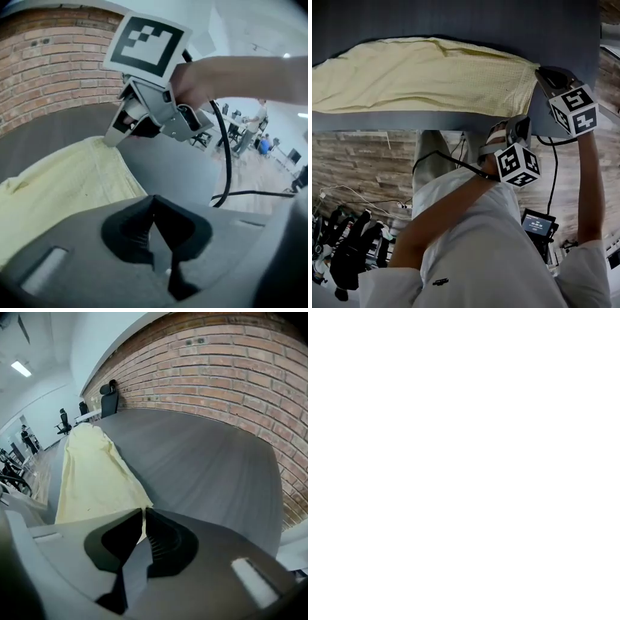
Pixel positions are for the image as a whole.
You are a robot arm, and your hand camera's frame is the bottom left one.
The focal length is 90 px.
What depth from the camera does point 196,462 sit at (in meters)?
0.234

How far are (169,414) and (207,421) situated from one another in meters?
0.247

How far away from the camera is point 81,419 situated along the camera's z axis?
108.2 centimetres

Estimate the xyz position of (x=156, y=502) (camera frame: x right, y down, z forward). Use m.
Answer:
(0.006, 0.070, 0.167)

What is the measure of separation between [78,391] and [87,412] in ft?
3.018

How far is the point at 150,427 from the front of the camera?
1.365 feet

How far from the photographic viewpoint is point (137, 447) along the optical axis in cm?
30.4

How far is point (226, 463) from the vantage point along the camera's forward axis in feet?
0.718

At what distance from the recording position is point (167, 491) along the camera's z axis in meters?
0.183

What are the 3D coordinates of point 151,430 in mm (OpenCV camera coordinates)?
(-11, -162, 394)

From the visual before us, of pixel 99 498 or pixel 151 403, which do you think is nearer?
pixel 99 498

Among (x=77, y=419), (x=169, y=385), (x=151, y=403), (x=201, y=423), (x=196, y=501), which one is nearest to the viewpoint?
(x=196, y=501)

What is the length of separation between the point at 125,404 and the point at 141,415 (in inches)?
23.00

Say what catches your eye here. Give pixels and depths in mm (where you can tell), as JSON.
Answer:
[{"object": "black office chair", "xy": [109, 399], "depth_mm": 894}, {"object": "red brick wall", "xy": [242, 366]}, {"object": "long ceiling light strip", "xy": [21, 368]}]

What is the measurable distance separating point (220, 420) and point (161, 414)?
1.222 ft

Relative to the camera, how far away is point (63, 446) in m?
0.420

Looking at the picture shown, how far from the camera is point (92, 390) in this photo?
57.53 inches
